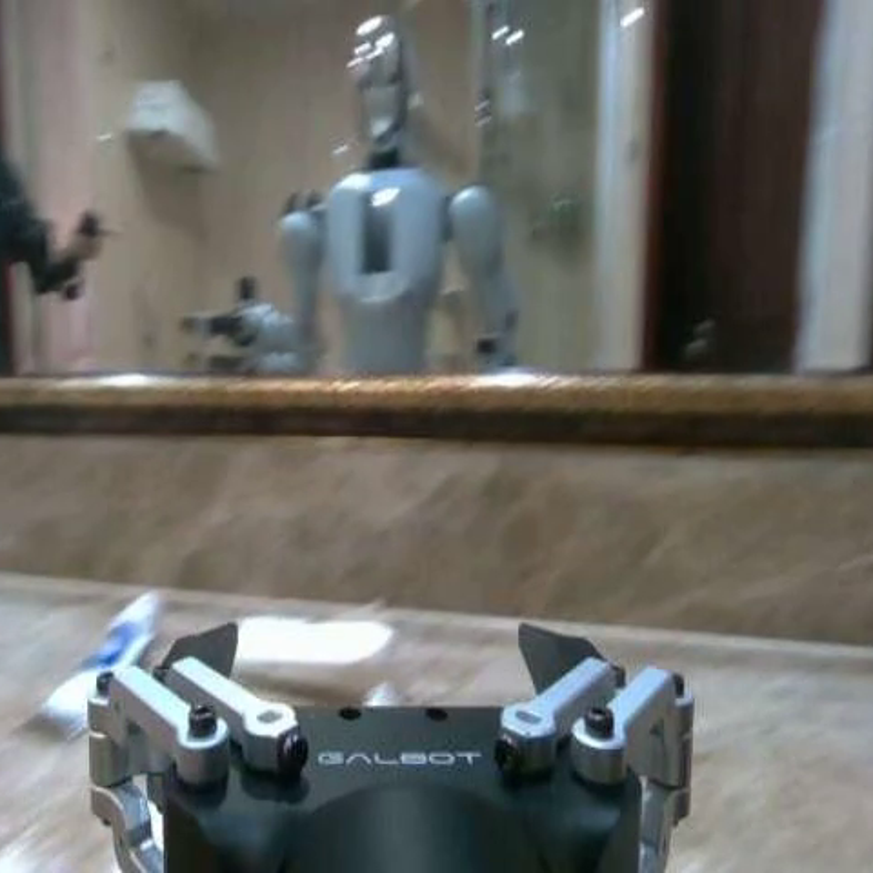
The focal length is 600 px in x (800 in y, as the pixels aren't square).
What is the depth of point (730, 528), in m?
0.497
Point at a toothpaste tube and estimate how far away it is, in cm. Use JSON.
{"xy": [62, 717], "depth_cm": 42.1}
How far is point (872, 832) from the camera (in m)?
0.317
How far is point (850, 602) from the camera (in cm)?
48.0
